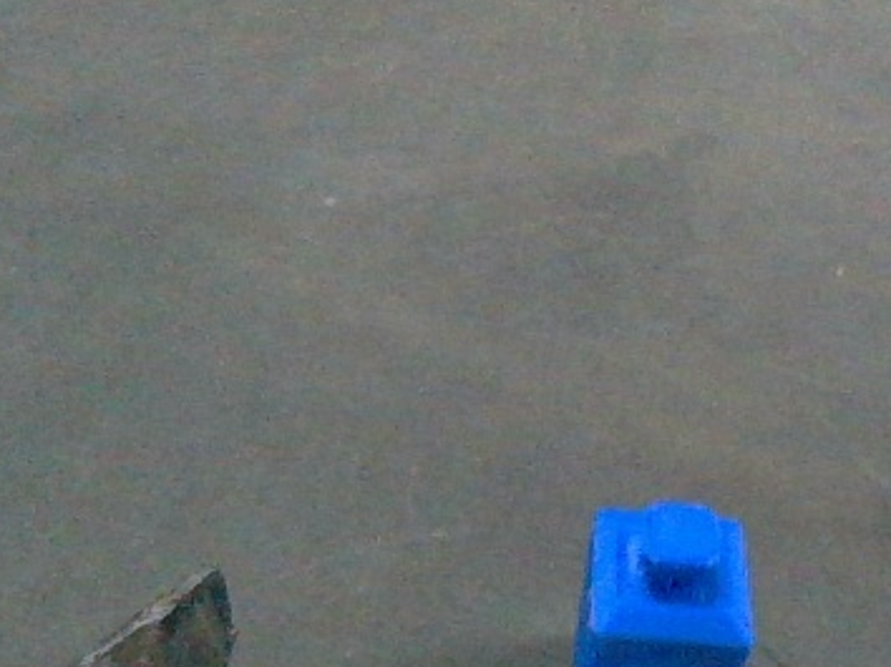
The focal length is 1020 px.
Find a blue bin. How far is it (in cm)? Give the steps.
Location: (668, 617)
Edge pixels: (580, 623), (753, 640)
Apparent size = sqrt((753 - 580)^2 + (640 - 623)^2) = 174 px
Real size ≈ 4.9 cm
Distance from the camera = focal length * real size / apparent size = 1020 * 4.9 / 174 = 28.7 cm
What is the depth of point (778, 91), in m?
0.736
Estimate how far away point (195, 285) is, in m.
0.507
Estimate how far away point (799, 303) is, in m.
0.535
